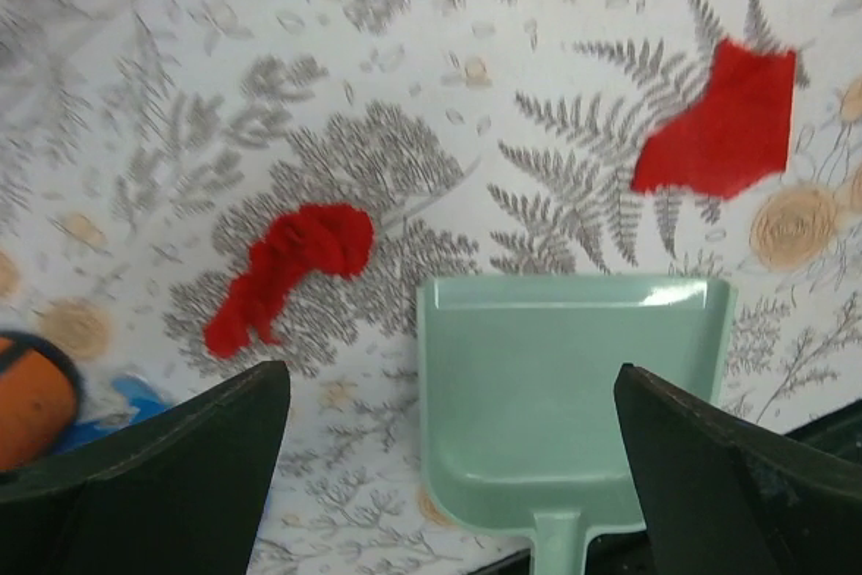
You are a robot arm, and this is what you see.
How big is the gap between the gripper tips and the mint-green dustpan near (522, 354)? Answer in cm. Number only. 13.2
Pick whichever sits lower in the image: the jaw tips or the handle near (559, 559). the handle near (559, 559)
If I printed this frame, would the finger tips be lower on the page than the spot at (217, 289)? yes
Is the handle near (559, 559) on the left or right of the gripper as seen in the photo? right
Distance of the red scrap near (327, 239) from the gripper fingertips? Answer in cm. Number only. 9.6
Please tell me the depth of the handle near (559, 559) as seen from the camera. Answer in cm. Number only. 29.6
